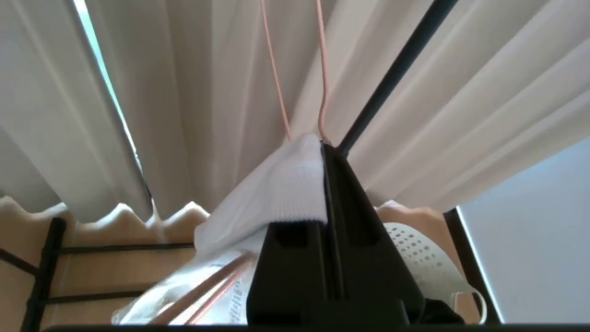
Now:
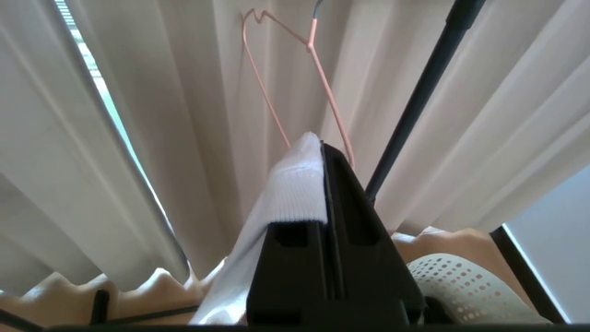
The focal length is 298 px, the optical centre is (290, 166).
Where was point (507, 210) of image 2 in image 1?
[462, 195]
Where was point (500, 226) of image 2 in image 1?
[454, 208]
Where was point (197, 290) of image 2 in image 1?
[159, 230]
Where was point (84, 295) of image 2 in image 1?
[38, 223]
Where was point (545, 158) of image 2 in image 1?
[507, 148]
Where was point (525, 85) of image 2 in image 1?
[506, 72]
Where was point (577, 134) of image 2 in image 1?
[539, 130]
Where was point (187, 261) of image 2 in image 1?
[151, 199]
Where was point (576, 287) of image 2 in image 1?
[504, 266]
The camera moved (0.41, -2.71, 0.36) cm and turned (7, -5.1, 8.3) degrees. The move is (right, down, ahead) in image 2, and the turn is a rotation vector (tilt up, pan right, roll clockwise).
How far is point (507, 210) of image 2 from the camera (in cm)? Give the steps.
Match in image 1: (462, 195)
Lens distortion: small
With the camera's turn undone = (462, 195) rotated by (-7, 5.1, -8.3) degrees = (508, 206)
Disparity in y = 206 - 210 = -4 px, too small to triangulate
Depth by eye: about 120.0 cm
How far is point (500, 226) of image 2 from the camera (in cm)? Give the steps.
Match in image 1: (454, 208)
Lens distortion: small
With the camera's turn undone = (454, 208) rotated by (-7, 5.1, -8.3) degrees = (502, 221)
Disparity in y = 221 - 226 = -5 px, too small to triangulate
Depth by eye: about 134.4 cm
